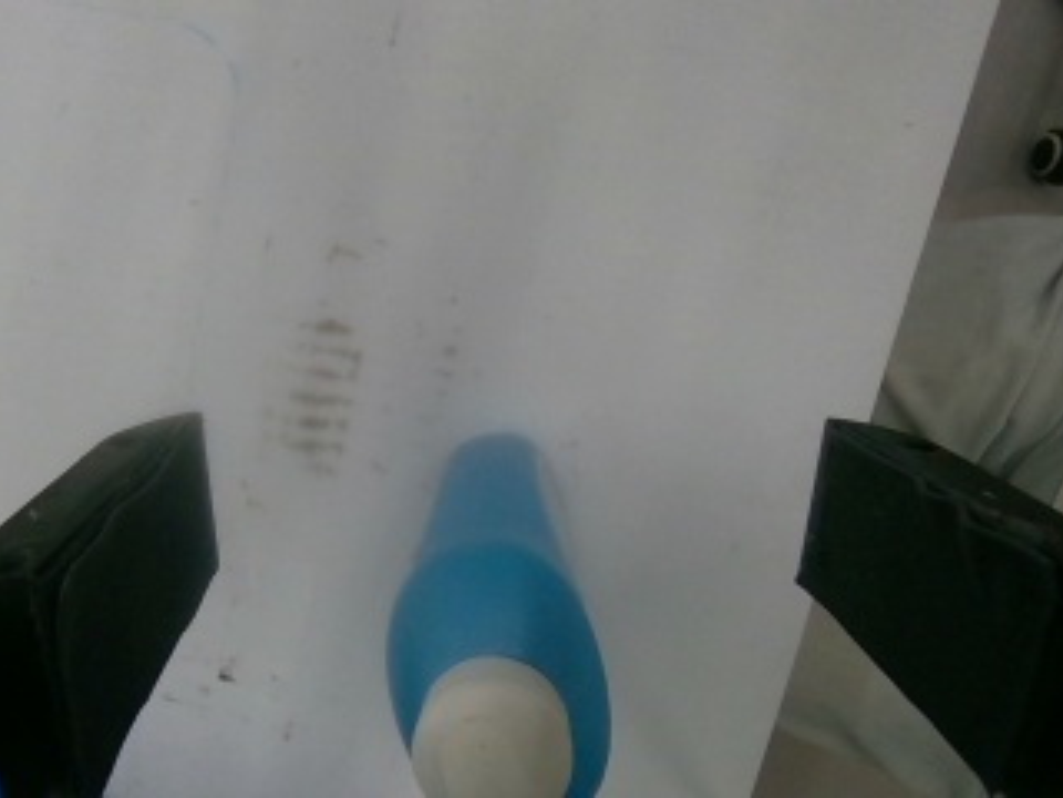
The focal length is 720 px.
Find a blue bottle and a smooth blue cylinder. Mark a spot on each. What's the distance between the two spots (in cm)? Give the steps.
Blue bottle: pixel (496, 676), depth ≈ 14.8 cm
Smooth blue cylinder: pixel (486, 603), depth ≈ 16.5 cm
Offset in the image plane ≈ 1.0 cm
Depth offset = 16.5 - 14.8 = 1.7 cm
Total distance = sqrt(offset in the image plane^2 + depth offset^2) = sqrt(1.0^2 + 1.7^2) = 2.0 cm
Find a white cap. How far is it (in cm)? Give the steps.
Position in the image: (489, 746)
Edges: (416, 728), (569, 728)
Size in pixels = 569 - 416 = 153 px
True size ≈ 3.1 cm
Depth = focal length * true size / size in pixels = 720 * 3.1 / 153 = 14.6 cm
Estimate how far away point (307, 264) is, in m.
0.325
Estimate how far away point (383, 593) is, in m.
0.341
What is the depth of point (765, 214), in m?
0.303
